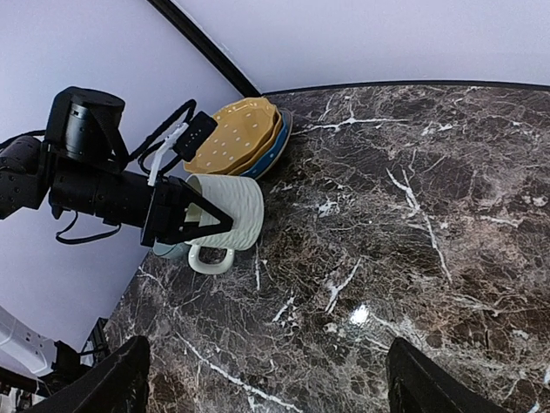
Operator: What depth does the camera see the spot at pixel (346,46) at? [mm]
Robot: approximately 461 mm
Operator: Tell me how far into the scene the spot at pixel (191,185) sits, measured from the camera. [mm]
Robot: approximately 356 mm
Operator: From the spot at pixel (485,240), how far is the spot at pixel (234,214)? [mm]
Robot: approximately 280 mm
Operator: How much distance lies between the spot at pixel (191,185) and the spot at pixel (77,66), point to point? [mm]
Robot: approximately 450 mm
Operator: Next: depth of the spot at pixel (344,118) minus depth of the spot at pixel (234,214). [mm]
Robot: approximately 113 mm
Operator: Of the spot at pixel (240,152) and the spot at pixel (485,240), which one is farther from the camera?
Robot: the spot at pixel (240,152)
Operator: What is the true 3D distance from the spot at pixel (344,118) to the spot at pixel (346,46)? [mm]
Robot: approximately 134 mm
